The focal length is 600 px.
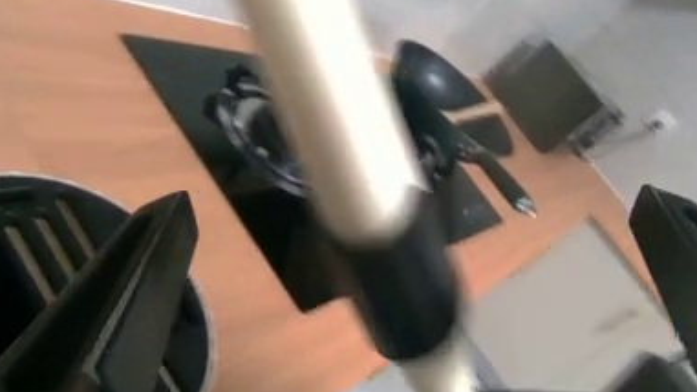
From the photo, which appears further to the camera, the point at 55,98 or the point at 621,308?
the point at 621,308

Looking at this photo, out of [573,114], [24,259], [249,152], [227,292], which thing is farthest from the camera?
[573,114]

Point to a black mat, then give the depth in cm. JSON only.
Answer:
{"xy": [183, 72], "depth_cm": 74.5}

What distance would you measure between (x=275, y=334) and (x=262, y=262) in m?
0.086

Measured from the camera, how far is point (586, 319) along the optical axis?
170.4cm

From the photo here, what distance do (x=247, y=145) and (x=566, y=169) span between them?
46.98 inches

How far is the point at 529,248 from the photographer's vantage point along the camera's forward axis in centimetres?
117.2

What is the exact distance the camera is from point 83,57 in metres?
0.659

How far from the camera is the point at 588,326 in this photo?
170.3 centimetres

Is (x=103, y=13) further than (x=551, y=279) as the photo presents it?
No

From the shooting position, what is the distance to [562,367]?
1736 millimetres

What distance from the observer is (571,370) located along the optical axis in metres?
1.722

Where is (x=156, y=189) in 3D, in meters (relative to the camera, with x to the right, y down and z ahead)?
(-0.193, -0.006, 0.606)

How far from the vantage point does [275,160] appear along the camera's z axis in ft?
2.396

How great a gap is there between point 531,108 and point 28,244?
5.185 ft

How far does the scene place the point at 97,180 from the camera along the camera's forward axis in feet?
1.890

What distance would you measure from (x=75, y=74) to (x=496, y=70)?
1.256m

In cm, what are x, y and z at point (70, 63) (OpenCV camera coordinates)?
(-29.2, -13.9, 64.3)
